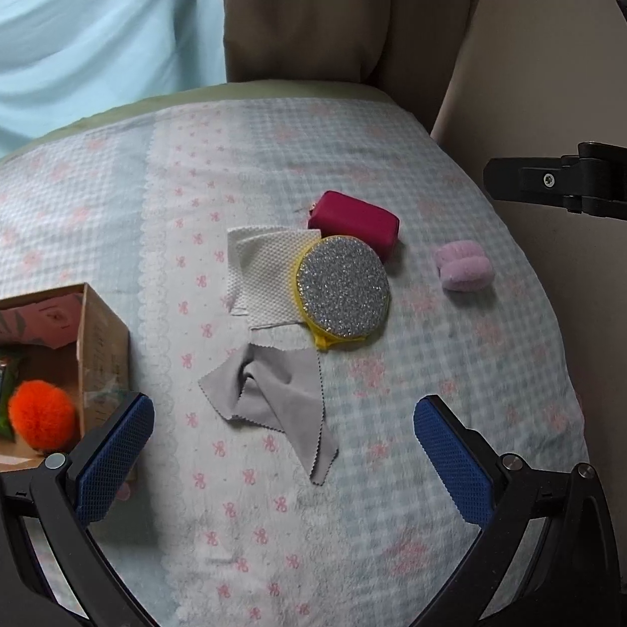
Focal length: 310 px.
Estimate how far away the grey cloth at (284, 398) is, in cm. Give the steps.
True size ≈ 9.0 cm
Edges: (264, 427), (317, 354)
Apparent size = √((317 − 264)² + (427 − 354)²) = 90 px
Distance = focal length × true size ÷ apparent size = 310 × 9.0 ÷ 90 = 31.0 cm
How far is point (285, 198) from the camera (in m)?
0.401
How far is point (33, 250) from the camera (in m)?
0.356
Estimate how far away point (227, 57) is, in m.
0.557
